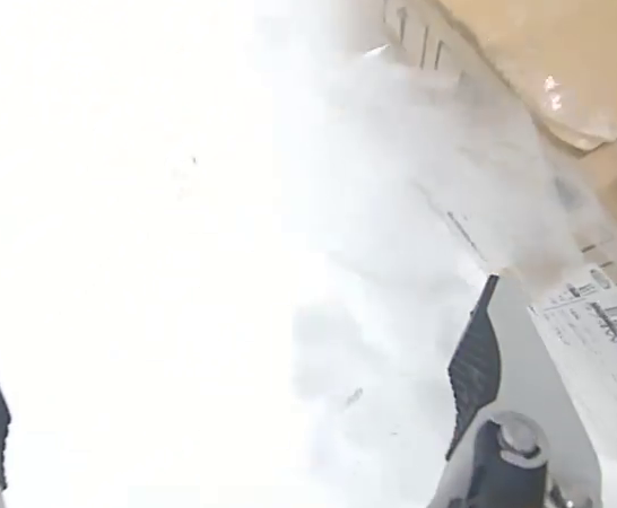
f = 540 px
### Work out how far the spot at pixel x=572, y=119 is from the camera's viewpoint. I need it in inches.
5.7 in

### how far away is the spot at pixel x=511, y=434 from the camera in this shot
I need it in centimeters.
8.8 cm

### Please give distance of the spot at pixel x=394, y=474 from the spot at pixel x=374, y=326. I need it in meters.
0.077 m

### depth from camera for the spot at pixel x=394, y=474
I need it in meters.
0.291 m

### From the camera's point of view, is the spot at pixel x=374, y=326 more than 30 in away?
No

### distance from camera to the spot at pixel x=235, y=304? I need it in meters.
0.315 m

